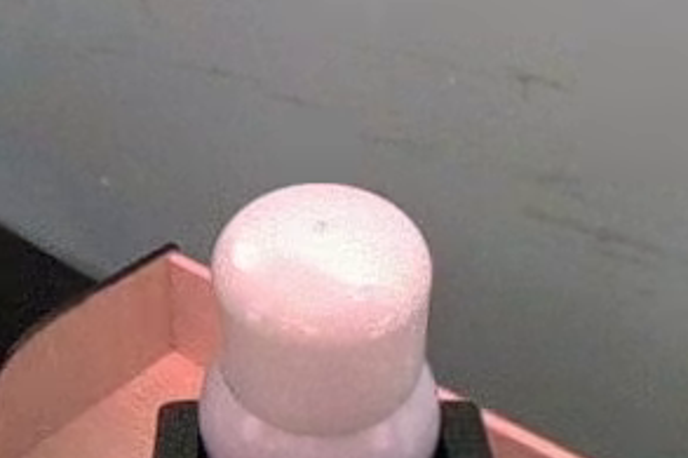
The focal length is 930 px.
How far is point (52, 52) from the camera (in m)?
0.57
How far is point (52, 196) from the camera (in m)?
0.64
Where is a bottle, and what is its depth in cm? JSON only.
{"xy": [320, 393], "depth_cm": 13.4}
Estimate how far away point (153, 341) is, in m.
0.42
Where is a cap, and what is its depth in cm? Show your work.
Location: (320, 268)
Endpoints: (321, 184), (321, 433)
Span in the image = 433 - 184 = 249 px
True span ≈ 3.7 cm
Distance = focal length × true span / span in the image = 930 × 3.7 / 249 = 13.8 cm
